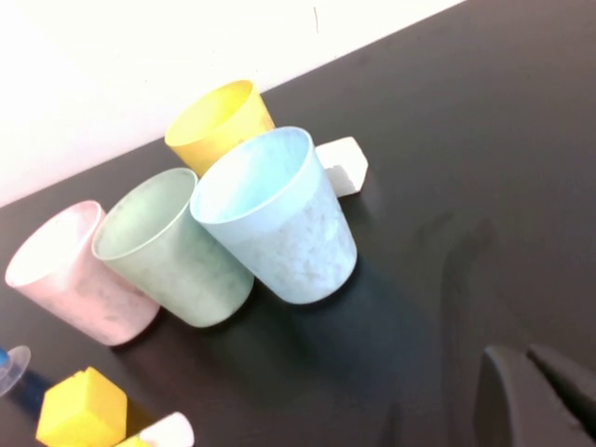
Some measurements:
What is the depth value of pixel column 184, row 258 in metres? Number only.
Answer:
0.305
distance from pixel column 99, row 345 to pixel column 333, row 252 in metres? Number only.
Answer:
0.195
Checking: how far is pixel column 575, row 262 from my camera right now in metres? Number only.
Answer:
0.252
